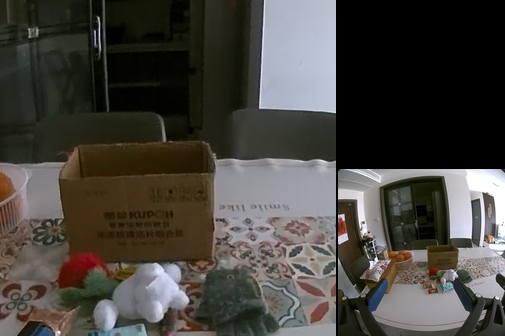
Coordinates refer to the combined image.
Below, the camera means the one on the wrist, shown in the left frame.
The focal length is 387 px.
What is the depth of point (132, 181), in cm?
53.8
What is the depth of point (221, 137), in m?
2.071
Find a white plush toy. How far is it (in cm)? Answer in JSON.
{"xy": [146, 293], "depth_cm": 45.3}
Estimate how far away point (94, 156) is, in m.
0.659
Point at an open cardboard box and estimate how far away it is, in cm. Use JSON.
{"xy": [139, 203], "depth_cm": 55.7}
